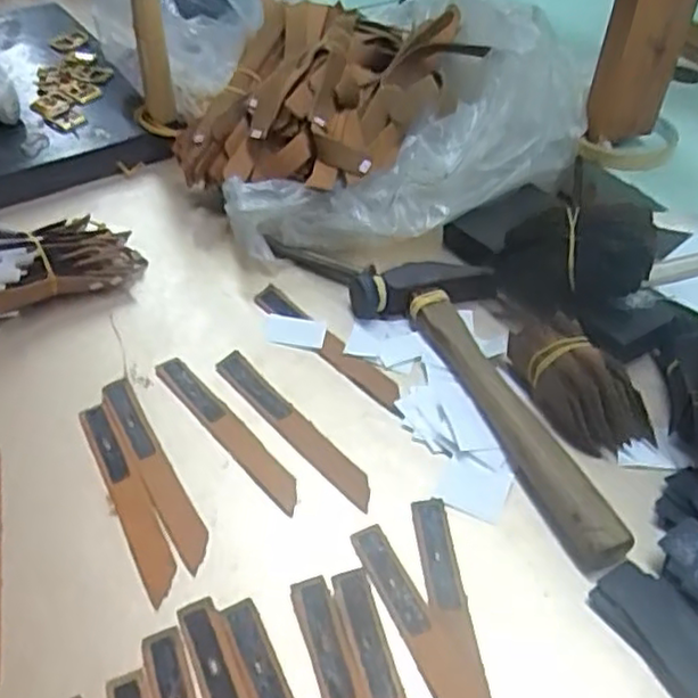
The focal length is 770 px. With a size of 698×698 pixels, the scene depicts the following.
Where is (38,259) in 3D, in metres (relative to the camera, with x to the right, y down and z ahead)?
(-0.191, -0.055, 0.462)

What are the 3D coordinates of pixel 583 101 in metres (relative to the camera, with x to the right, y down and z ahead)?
(0.163, -0.172, 0.542)

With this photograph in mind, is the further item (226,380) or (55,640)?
(226,380)

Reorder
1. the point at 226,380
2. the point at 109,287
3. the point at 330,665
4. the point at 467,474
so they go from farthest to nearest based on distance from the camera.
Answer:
the point at 109,287
the point at 226,380
the point at 467,474
the point at 330,665

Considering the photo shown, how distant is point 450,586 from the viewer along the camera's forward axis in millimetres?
351

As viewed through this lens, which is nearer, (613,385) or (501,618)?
(501,618)

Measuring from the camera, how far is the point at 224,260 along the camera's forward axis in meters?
0.52

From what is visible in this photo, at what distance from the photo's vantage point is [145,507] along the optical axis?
0.38 metres

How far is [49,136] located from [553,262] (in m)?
0.39

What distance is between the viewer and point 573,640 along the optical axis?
0.33m

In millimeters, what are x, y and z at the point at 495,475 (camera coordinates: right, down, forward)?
(74, 64, 393)

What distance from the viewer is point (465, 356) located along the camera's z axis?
0.45 m

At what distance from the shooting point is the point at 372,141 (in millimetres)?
519

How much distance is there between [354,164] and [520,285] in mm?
132

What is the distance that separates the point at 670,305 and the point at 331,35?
0.30m

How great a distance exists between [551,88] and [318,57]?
162mm

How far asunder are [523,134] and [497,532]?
27.9 centimetres

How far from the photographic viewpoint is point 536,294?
480 mm

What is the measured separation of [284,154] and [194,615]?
0.31 meters

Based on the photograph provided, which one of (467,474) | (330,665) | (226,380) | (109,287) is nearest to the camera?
(330,665)

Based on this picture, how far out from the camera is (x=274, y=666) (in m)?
0.32

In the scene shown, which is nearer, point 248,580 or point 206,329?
point 248,580

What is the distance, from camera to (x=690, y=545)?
35.1 cm
